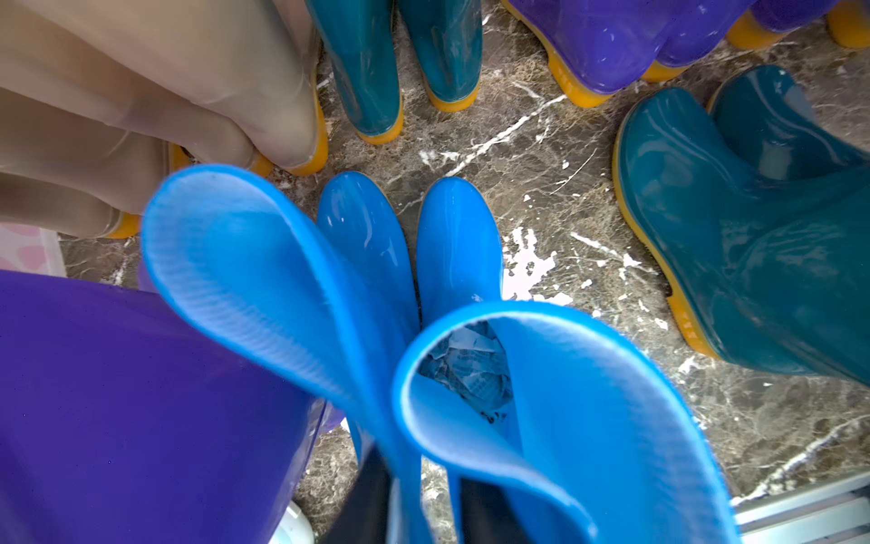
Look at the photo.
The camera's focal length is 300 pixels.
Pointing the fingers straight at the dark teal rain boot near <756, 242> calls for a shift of 0.247 m right and 0.004 m up.
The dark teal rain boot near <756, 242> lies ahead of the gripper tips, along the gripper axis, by 0.148 m.
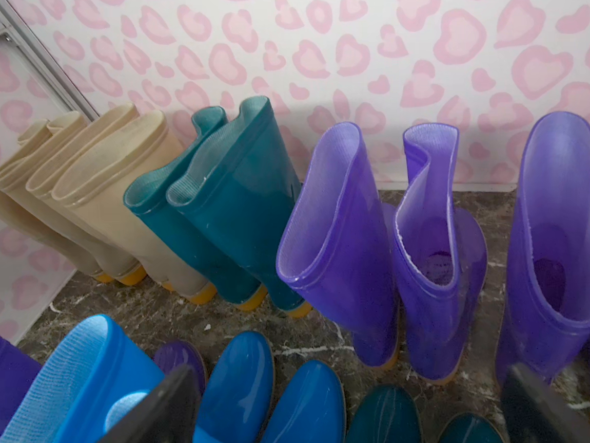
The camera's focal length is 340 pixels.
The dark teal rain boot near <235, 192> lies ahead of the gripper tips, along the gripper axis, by 0.262 m.
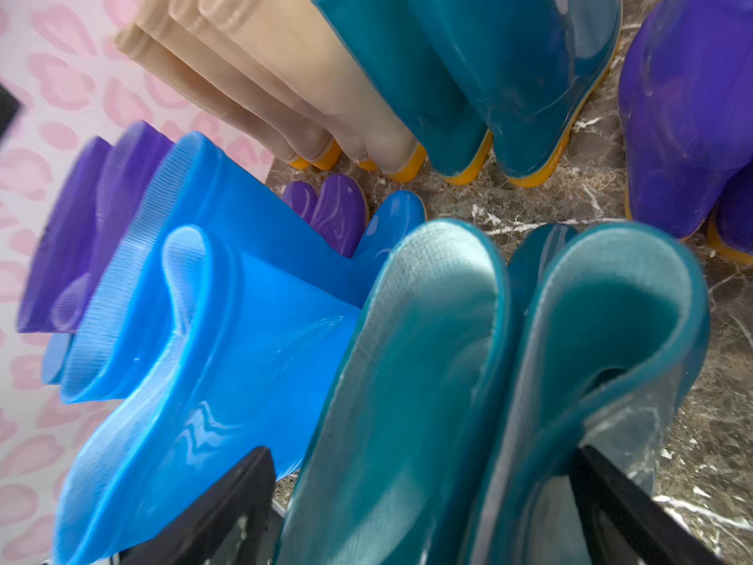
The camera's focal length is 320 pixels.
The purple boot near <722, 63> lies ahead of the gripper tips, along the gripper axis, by 0.066 m.
